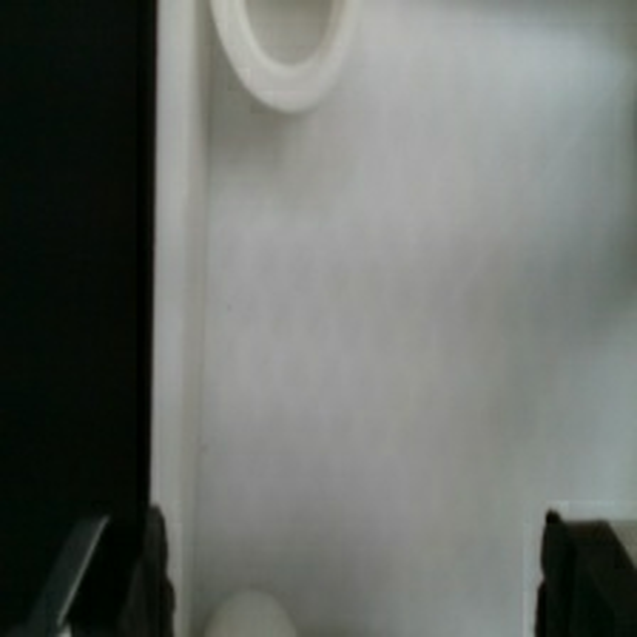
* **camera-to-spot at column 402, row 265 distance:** 12.8 centimeters
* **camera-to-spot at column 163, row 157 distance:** 9.8 centimeters
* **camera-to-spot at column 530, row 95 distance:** 12.4 centimeters
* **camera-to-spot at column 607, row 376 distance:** 13.6 centimeters
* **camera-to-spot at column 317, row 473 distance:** 13.6 centimeters
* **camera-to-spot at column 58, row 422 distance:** 13.1 centimeters
